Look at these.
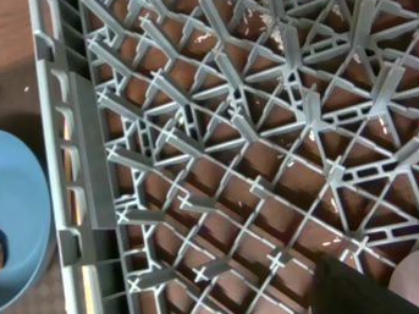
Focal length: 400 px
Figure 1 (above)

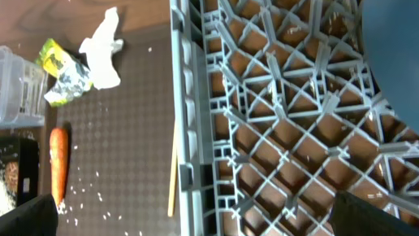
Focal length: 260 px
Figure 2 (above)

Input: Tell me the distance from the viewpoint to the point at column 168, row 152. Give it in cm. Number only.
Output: 40.0
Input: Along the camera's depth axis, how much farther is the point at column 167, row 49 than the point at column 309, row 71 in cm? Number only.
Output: 8.9
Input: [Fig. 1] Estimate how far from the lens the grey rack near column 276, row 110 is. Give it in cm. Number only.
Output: 37.6
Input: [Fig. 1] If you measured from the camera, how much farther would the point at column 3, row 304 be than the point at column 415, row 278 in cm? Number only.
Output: 9.9
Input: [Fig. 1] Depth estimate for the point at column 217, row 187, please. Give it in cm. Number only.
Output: 38.2
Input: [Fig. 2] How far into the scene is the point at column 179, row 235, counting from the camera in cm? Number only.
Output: 37.6
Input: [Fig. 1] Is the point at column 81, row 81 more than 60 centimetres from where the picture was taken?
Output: nope
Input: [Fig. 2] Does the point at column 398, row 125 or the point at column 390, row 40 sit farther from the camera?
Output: point at column 398, row 125
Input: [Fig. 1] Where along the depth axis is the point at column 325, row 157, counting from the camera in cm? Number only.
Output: 35.4
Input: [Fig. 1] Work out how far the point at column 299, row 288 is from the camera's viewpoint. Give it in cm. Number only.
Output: 35.3
